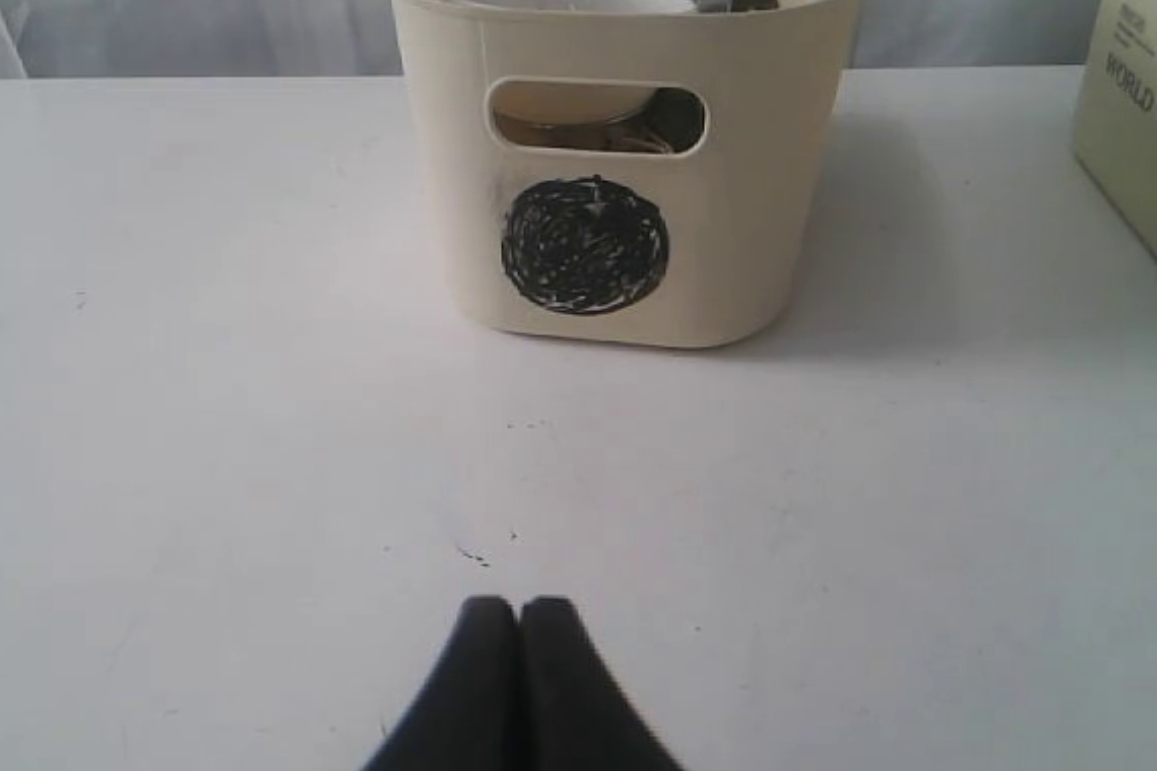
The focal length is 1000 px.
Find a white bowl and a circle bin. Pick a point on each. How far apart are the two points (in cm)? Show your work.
White bowl: at (555, 104), depth: about 37.6 cm
Circle bin: at (662, 250), depth: about 38.5 cm
Difference across the image: about 6.8 cm
Depth difference = 38.5 - 37.6 = 0.9 cm
Straight-line distance = sqrt(difference across the image^2 + depth difference^2) = sqrt(6.8^2 + 0.9^2) = 6.9 cm
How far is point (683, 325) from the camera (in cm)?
40.9
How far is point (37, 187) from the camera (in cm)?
57.4
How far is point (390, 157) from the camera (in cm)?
58.9
